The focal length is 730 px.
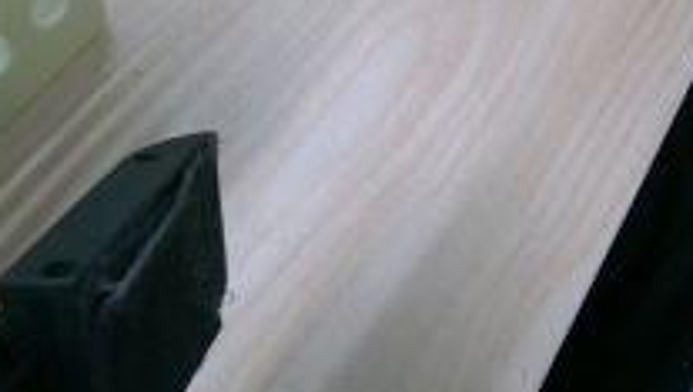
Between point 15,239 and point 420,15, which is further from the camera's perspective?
point 420,15

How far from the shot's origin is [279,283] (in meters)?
0.145

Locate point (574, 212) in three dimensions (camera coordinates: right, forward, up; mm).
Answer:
(50, 155, -4)

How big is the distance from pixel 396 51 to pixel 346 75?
0.046 ft

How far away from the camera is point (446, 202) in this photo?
15.4 cm

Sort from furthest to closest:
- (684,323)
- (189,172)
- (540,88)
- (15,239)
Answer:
(684,323), (540,88), (15,239), (189,172)

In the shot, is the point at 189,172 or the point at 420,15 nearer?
the point at 189,172

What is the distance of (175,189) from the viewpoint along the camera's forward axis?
0.284 ft

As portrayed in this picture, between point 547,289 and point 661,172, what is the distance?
0.132m

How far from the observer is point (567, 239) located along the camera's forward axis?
0.499 ft

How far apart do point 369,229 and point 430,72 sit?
0.042 meters

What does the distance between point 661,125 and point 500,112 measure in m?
0.039

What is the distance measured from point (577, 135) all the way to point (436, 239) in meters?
0.043

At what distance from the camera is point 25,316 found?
68 millimetres

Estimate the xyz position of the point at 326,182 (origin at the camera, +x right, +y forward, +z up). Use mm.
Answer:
(-4, 154, 3)

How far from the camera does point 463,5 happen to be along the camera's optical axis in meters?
0.176

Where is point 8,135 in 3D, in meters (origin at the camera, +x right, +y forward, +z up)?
(-0.067, 0.153, 0.013)

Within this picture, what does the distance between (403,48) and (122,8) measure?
6.5 centimetres

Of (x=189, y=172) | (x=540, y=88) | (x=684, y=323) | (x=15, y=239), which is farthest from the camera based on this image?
(x=684, y=323)

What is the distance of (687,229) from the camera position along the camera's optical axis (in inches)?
9.69

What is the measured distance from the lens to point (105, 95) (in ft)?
0.522

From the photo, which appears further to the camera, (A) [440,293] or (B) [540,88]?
(B) [540,88]

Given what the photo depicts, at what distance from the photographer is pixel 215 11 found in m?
0.170
